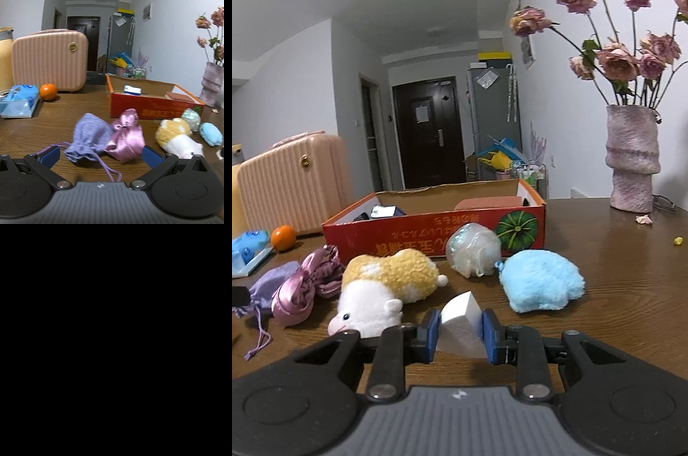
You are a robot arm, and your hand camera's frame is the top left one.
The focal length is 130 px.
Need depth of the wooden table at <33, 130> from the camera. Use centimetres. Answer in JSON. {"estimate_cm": 25.3}
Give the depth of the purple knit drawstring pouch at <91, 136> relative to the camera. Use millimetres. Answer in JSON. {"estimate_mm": 210}
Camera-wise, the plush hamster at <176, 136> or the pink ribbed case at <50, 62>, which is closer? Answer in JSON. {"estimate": "plush hamster"}
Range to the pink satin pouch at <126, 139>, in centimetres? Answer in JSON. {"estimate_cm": 20.6}
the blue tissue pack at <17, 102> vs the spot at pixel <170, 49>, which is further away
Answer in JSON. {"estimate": "spot at pixel <170, 49>"}
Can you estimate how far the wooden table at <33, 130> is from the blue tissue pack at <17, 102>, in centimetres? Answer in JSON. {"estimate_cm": 9.2}
